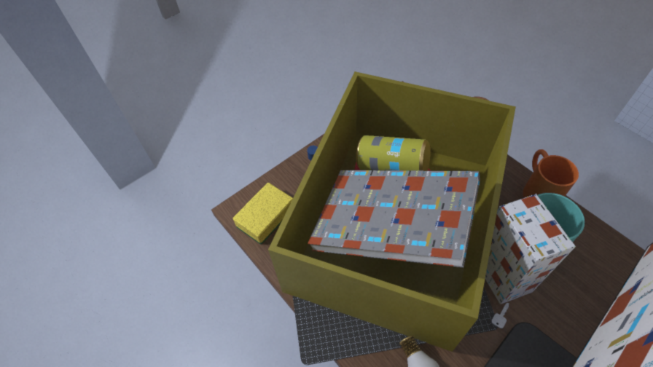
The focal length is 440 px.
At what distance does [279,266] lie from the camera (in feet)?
2.241

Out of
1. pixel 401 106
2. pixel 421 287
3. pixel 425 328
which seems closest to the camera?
pixel 425 328

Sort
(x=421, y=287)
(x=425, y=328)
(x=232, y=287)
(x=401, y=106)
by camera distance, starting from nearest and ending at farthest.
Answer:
(x=425, y=328)
(x=421, y=287)
(x=401, y=106)
(x=232, y=287)

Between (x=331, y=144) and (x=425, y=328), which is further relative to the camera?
(x=331, y=144)

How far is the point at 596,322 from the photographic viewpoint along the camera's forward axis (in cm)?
73.1

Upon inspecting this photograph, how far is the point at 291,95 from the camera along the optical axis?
90.77 inches

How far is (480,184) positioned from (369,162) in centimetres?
25.7

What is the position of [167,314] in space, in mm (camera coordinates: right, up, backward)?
(-600, -496, -1666)

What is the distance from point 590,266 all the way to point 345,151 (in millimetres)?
501

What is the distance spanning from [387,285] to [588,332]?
0.380m

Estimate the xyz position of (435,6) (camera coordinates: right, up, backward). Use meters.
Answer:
(0.663, 1.081, -2.691)

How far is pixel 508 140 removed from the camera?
2.424 ft

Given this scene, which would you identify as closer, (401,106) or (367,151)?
(367,151)

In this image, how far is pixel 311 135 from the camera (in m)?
2.142

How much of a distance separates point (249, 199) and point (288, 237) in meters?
0.228

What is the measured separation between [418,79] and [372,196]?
5.848 ft

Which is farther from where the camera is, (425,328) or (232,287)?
(232,287)

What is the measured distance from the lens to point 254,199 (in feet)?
2.796

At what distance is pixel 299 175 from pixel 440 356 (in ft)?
1.436

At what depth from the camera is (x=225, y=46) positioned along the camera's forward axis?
8.375 feet

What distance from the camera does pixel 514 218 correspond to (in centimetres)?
64.5

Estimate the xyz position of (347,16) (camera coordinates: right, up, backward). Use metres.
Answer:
(0.130, 1.010, -2.667)

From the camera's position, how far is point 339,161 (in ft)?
2.930
